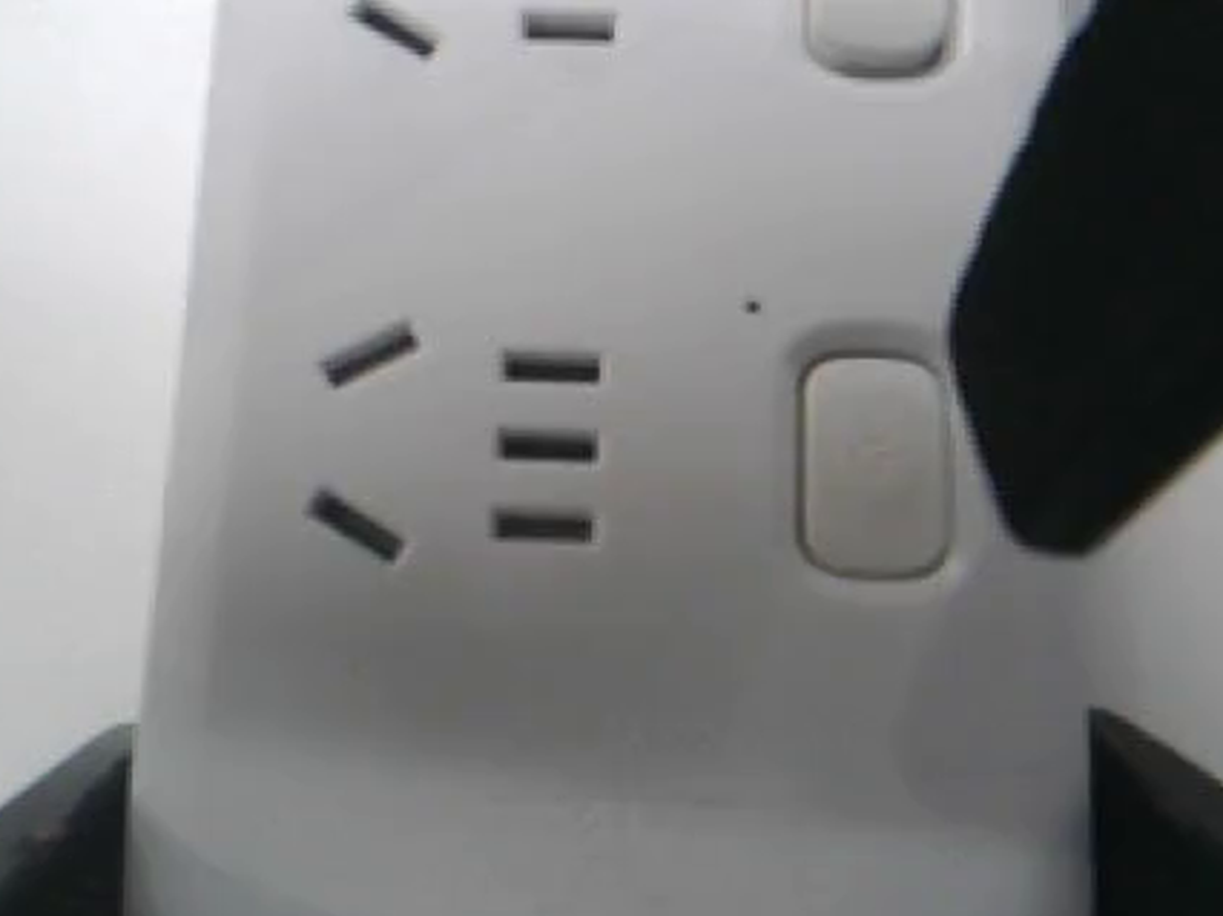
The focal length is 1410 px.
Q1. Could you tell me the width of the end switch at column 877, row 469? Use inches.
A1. Somewhere near 0.4 in.

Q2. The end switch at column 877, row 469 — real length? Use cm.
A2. Around 1.7 cm long.

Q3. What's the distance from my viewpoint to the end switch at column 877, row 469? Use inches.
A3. Its depth is about 4.1 in.

